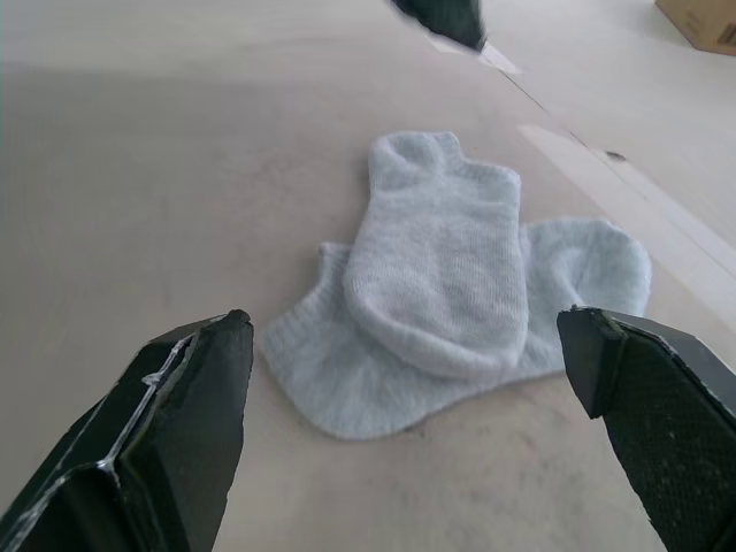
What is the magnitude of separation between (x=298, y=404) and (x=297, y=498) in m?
0.031

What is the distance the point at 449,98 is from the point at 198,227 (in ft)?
0.690

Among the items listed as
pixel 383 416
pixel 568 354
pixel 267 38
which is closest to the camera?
pixel 568 354

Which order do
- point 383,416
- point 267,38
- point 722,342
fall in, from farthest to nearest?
point 267,38 > point 722,342 > point 383,416

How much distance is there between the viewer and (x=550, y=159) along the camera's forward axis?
29.2cm

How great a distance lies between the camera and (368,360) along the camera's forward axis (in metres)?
0.174

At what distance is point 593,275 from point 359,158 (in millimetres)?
141

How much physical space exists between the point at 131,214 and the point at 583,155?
10.97 inches

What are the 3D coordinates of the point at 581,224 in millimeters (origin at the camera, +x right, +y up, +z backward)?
(117, 27, -243)

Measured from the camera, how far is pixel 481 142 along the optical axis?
29.2 centimetres

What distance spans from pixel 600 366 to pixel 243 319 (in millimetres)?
73

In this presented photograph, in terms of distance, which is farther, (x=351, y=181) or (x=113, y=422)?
(x=351, y=181)

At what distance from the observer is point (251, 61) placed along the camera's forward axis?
324mm

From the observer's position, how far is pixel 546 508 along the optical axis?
14.7 cm

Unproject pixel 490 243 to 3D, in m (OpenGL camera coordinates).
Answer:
(0.063, 0.016, -0.226)

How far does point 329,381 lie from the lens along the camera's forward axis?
0.167 meters

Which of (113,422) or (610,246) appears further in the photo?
(610,246)

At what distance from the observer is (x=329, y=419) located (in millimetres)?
158

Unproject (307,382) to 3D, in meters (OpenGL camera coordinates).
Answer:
(-0.022, -0.040, -0.165)

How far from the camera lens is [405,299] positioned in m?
0.194

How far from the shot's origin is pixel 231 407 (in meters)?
0.084

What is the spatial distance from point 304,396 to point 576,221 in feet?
0.575

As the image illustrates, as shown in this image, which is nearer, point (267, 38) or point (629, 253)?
point (629, 253)
